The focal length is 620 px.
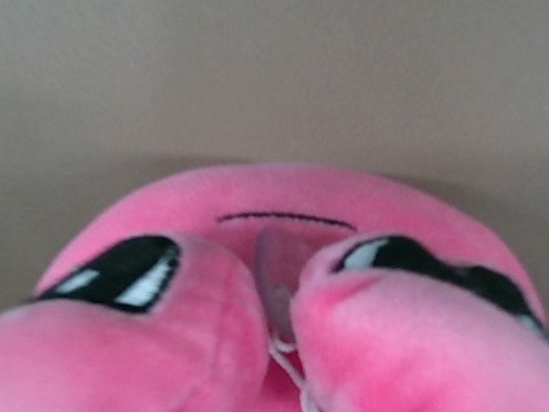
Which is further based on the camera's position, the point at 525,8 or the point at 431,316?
the point at 525,8

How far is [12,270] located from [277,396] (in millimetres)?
196

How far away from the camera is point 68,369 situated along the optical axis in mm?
88

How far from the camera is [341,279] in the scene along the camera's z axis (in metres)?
0.102

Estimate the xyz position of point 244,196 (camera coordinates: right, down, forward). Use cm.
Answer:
(-1.1, -0.3, 23.0)

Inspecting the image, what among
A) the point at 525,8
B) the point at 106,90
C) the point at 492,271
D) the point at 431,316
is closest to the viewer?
the point at 431,316

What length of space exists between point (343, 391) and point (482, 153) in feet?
0.625

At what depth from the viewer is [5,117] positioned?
0.888 feet

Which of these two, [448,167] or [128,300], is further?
[448,167]

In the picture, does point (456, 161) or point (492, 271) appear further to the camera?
point (456, 161)

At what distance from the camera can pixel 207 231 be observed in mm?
215

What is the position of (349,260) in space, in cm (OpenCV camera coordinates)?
(1.3, 1.0, 10.9)

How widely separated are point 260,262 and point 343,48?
11.7cm

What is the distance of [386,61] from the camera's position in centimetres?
25.3

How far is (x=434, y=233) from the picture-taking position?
0.785 ft

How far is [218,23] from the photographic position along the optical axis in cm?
25.5

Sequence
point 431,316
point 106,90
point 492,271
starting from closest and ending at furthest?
point 431,316 → point 492,271 → point 106,90

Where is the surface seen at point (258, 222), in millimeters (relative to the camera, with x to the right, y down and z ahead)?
(-5, 6, 213)

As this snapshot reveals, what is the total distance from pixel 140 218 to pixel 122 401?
0.156 meters

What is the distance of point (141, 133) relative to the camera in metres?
0.267

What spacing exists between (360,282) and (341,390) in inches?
0.71

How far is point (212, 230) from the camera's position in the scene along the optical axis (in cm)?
21.4

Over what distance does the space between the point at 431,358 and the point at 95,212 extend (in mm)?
216
